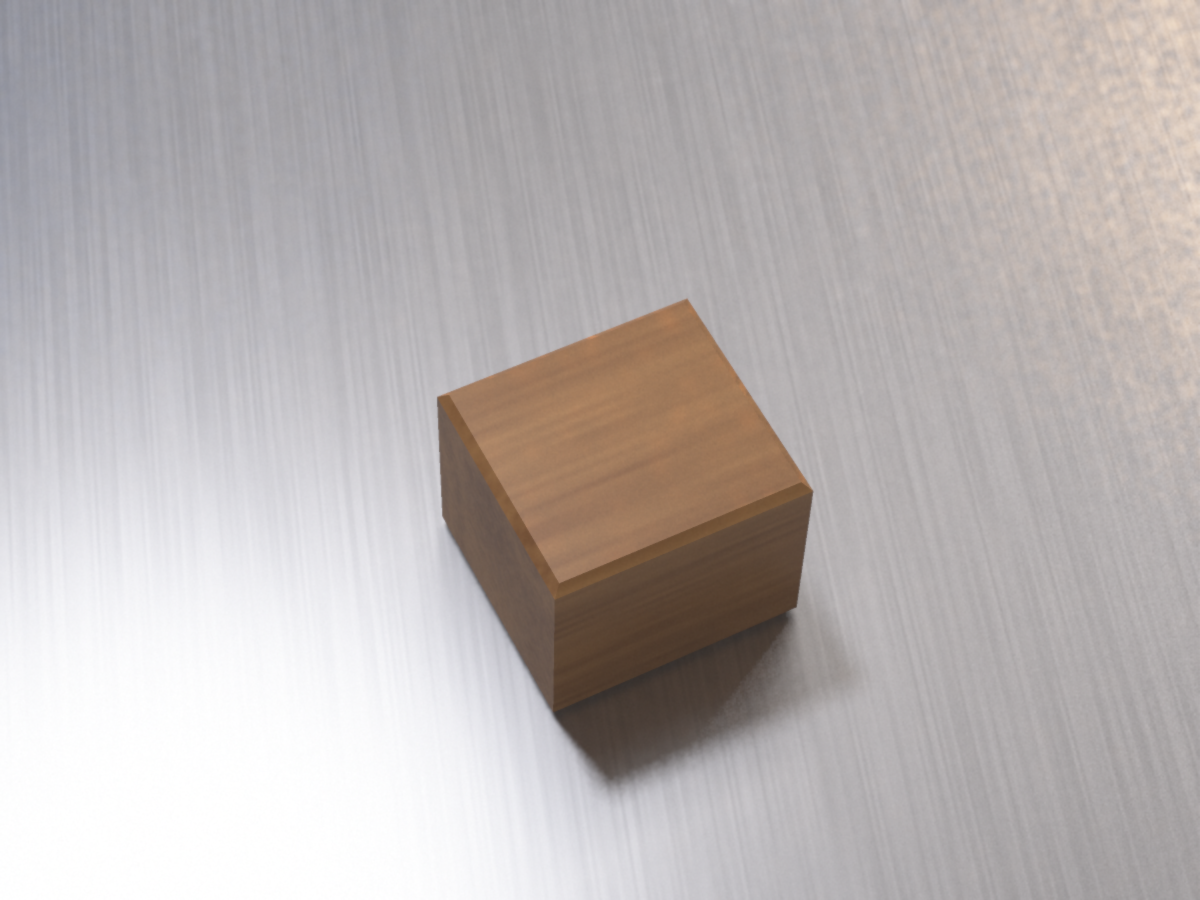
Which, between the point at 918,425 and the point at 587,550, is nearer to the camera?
the point at 587,550

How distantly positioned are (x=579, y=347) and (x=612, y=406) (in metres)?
0.011

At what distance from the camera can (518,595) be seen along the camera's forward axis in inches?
16.40

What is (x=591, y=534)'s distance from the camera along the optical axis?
403 millimetres

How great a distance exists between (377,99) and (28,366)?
0.077 meters

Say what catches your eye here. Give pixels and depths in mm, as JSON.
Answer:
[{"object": "block", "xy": [622, 502], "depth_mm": 406}]

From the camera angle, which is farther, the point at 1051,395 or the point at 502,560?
the point at 1051,395

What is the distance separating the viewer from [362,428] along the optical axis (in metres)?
0.453

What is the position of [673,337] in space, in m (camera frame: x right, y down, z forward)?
(0.011, -0.016, 0.422)

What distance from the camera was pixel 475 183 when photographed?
482 mm

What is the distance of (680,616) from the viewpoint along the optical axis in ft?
1.376

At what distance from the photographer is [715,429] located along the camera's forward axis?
41.3cm

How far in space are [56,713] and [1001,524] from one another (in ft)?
0.474

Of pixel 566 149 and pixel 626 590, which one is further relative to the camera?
pixel 566 149

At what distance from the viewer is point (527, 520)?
1.325 feet

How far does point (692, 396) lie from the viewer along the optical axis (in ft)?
1.366

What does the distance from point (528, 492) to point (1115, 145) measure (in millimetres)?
139

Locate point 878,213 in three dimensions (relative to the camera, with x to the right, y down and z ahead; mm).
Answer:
(46, -39, 480)
